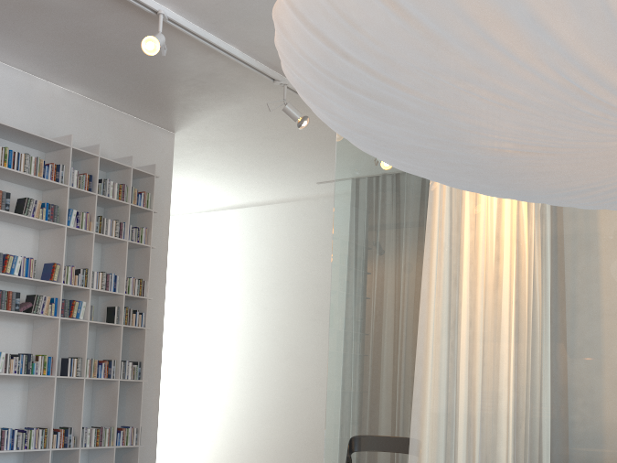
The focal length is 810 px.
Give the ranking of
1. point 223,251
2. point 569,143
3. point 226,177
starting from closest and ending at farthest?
1. point 569,143
2. point 226,177
3. point 223,251

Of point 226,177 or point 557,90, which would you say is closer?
point 557,90

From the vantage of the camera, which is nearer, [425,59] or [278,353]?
[425,59]

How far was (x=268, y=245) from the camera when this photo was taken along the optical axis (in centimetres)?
744

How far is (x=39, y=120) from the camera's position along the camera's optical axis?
4.72 meters

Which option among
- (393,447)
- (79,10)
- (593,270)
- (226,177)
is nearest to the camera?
(593,270)

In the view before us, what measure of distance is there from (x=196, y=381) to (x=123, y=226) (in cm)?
308

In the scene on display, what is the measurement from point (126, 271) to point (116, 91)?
1.11 m

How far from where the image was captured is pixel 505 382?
2609mm

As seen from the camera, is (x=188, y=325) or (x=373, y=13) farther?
(x=188, y=325)

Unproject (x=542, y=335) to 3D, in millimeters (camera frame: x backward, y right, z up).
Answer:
(-2574, 743, -330)

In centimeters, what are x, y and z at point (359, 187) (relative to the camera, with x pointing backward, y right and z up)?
(-306, 19, 16)

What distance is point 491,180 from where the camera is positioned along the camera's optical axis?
1.52m

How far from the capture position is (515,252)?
8.79 feet

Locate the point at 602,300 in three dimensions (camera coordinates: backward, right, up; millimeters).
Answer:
(-2494, 899, -213)

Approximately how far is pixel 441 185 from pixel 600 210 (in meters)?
0.55

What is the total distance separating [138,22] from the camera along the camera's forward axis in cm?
401

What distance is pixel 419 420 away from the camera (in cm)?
275

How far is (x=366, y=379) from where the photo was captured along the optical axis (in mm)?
2893

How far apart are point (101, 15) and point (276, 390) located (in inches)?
159

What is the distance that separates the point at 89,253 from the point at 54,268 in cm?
28

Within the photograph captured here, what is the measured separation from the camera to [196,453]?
24.5ft

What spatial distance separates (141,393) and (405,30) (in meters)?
4.18
